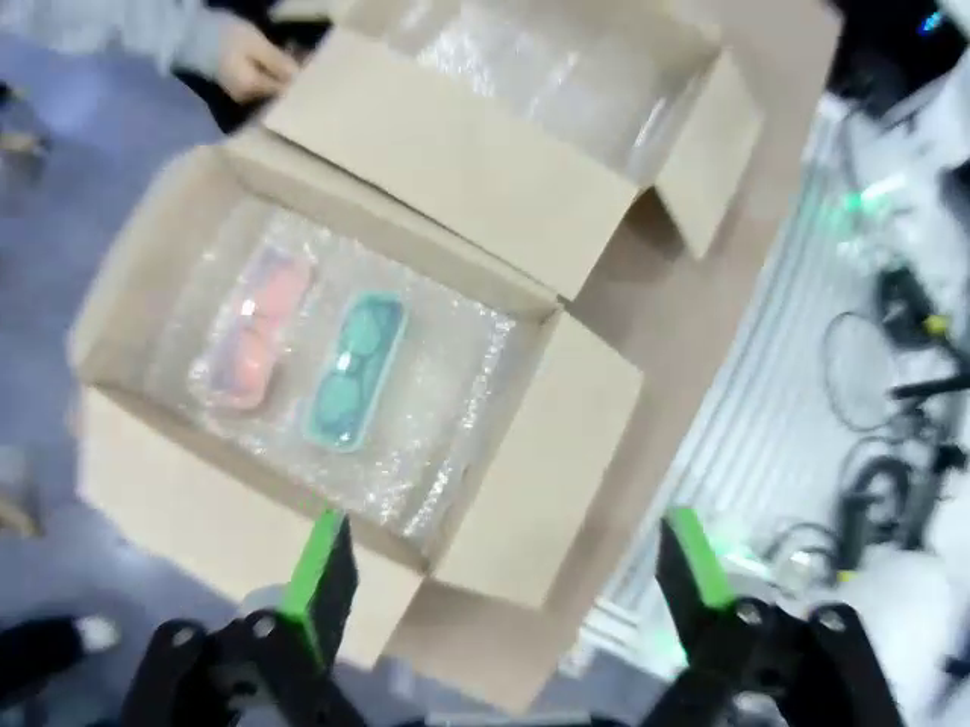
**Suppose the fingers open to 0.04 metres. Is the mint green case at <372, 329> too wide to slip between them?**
Yep.

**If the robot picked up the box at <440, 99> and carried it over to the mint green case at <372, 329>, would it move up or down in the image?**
Down.

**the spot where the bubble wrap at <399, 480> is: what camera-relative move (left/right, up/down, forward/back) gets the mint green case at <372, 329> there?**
Right: 0.026 metres, down: 0.146 metres, back: 0.001 metres.

